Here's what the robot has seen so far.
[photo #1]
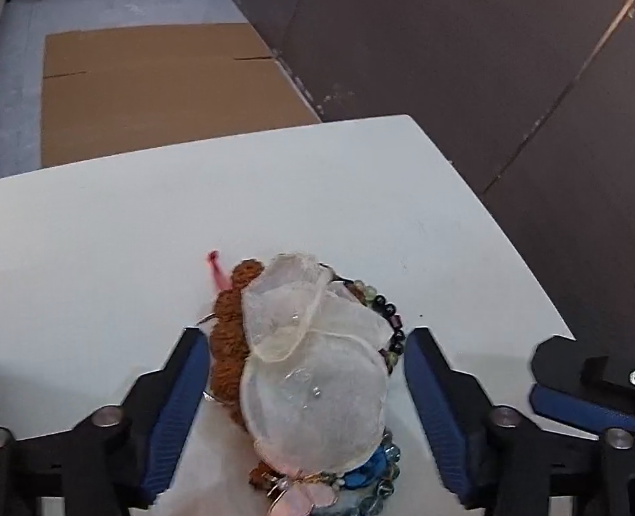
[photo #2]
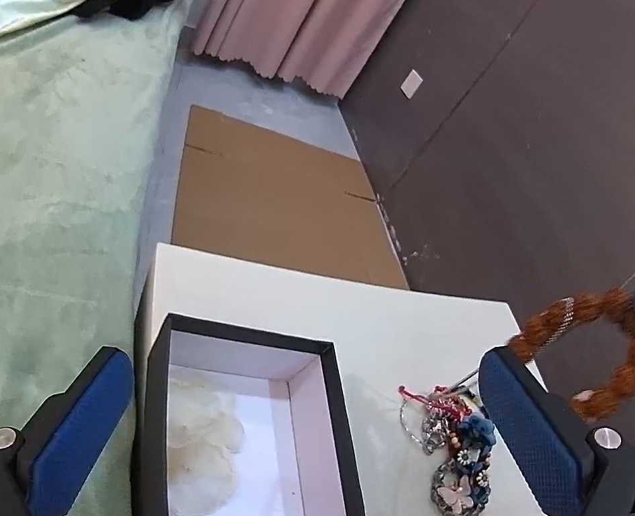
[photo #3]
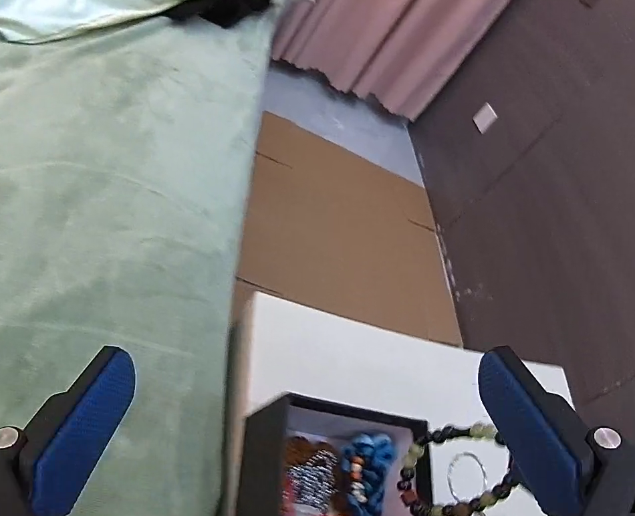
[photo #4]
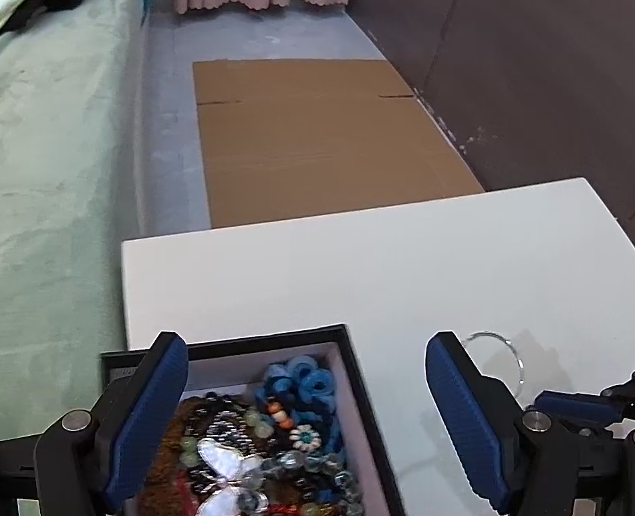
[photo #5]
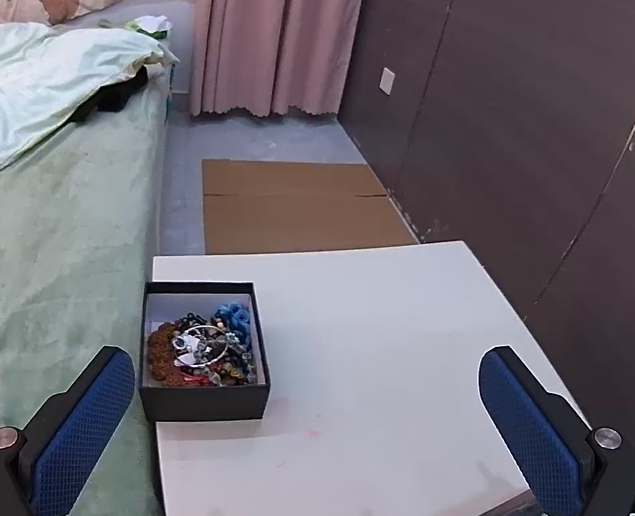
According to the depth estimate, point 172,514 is twenty-five centimetres from the camera.
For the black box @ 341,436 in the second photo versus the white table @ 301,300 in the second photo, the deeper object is the white table.
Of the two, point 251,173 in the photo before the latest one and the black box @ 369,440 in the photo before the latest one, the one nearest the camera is the black box @ 369,440 in the photo before the latest one.
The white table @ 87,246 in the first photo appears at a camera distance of eighteen centimetres.
